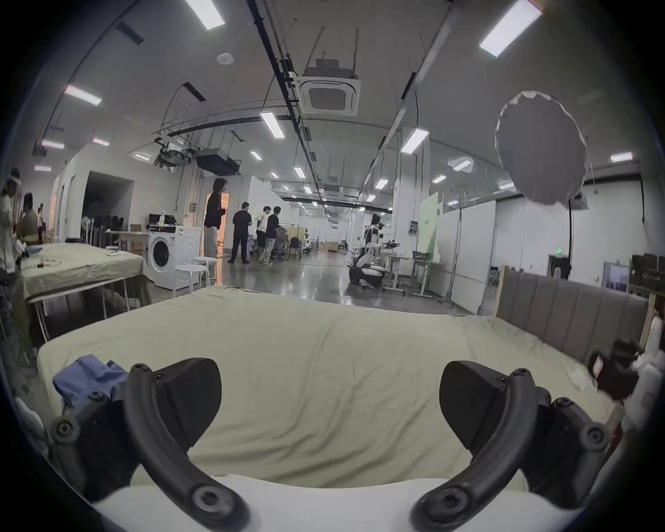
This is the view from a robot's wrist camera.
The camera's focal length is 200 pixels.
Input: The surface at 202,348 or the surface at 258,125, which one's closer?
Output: The surface at 202,348.
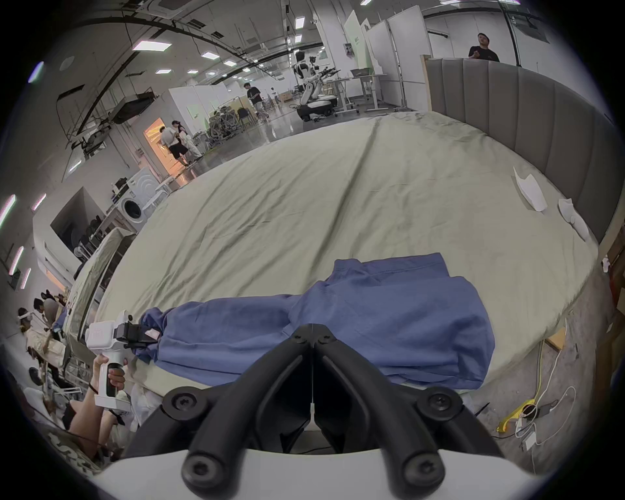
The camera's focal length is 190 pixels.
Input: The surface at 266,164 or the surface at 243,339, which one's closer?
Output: The surface at 243,339.
